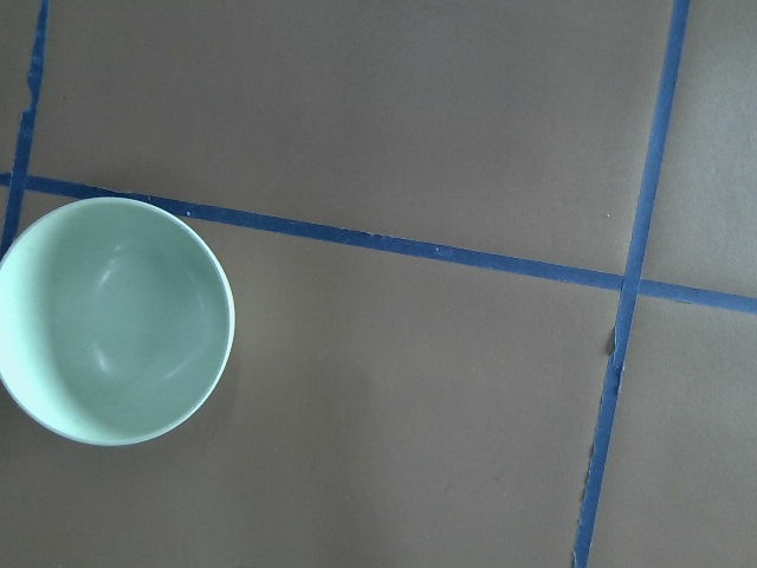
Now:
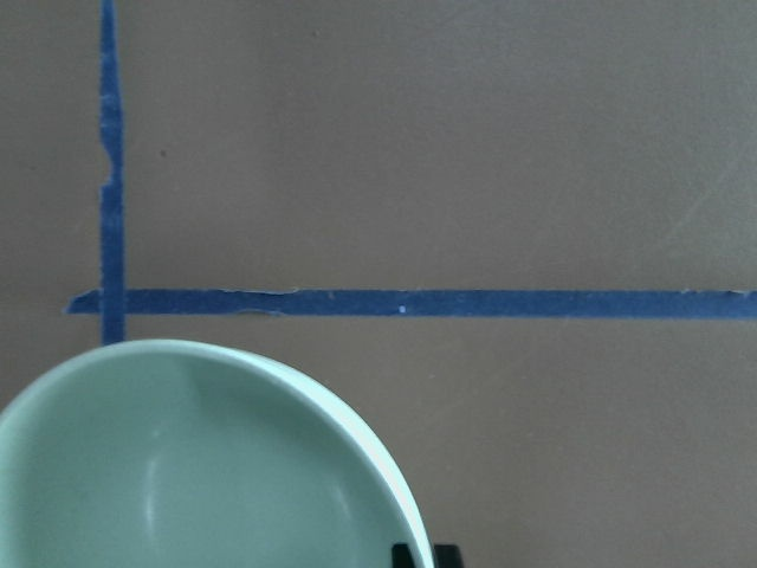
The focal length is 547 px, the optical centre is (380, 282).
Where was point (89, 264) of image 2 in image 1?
[7, 156]
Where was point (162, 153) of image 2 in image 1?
[63, 98]
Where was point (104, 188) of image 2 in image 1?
[24, 113]
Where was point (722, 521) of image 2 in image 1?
[341, 356]
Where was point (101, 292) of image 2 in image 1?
[11, 174]
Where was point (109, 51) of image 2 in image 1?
[41, 30]
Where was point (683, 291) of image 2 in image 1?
[341, 228]
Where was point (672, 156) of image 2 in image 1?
[348, 154]
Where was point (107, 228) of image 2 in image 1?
[22, 136]
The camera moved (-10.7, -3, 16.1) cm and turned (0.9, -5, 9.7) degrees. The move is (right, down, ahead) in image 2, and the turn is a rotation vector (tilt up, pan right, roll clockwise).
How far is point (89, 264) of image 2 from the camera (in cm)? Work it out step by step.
In image 1: (7, 156)
Lens distortion: small
Corrected for the turn = (7, 156) rotated by (-0.9, 5, -9.7) degrees = (60, 229)
Disparity in y = 229 − 264 = -35 px
Pixels from centre = 229 − 282 = -53 px
Depth = (focal length × move down − pixels from centre × move ahead) / disparity = (547 × (-3) − (-53) × 16.1) / (-35) = (-1641 − (-853.3)) / (-35) = -787.7 / (-35) = 22.5 cm
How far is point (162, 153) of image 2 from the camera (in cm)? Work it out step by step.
In image 1: (63, 98)
Lens distortion: small
Corrected for the turn = (63, 98) rotated by (-0.9, 5, -9.7) degrees = (101, 165)
Disparity in x = 101 − 162 = -61 px
Pixels from centre = 101 − 380 = -279 px
Depth = (focal length × move right − pixels from centre × move ahead) / disparity = (547 × (-10.7) − (-279) × 16.1) / (-61) = (-5852.9 − (-4491.9)) / (-61) = -1361 / (-61) = 22.3 cm
